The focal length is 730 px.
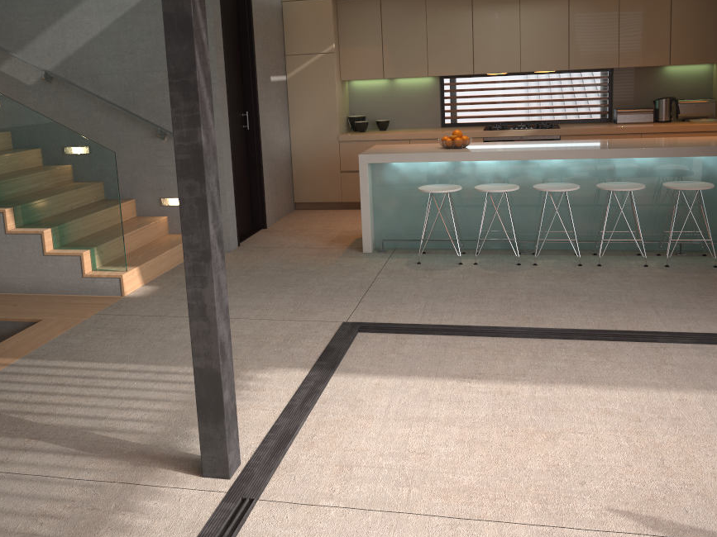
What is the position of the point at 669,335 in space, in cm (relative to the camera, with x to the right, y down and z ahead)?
(183, 39, 440)

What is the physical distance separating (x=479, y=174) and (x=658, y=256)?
1621mm

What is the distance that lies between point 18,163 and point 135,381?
8.45 ft

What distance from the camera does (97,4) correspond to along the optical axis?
6569 mm

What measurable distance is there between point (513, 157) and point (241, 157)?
9.42 ft

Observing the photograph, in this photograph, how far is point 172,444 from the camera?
11.2 feet

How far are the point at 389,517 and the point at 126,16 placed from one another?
5415mm

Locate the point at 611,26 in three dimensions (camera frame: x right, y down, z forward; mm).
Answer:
(2762, -2639, 7767)

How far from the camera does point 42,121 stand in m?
5.54

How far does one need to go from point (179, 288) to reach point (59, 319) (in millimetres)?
940

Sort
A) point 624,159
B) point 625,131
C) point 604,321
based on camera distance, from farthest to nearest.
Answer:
1. point 625,131
2. point 624,159
3. point 604,321

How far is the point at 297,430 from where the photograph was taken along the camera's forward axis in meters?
3.49

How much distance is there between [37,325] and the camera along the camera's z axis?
5.09 metres

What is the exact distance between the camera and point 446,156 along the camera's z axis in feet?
20.6

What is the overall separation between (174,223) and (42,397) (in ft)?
10.6

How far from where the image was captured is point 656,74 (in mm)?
8165

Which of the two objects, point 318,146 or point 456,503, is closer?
point 456,503

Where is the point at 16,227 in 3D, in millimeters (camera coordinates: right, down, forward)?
(-2749, -328, 5833)

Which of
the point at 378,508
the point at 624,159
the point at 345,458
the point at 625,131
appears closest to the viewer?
the point at 378,508

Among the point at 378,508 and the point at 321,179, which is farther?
the point at 321,179

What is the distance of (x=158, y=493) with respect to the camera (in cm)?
303

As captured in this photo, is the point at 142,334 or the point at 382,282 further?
the point at 382,282

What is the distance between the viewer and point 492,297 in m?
5.24
